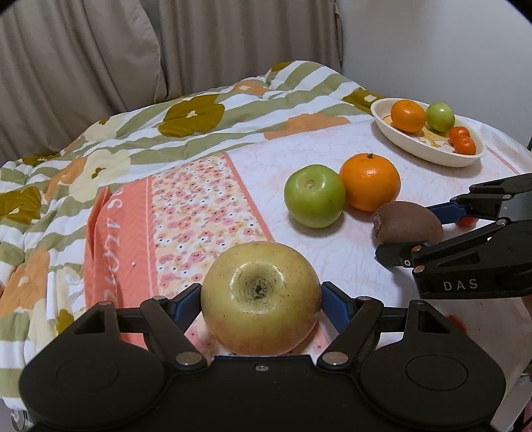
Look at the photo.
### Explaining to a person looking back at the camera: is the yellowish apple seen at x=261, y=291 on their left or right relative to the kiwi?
right

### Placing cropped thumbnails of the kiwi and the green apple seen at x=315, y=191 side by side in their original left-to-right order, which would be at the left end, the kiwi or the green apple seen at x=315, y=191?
the green apple

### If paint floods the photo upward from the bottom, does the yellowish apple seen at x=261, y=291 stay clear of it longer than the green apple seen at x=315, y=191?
no

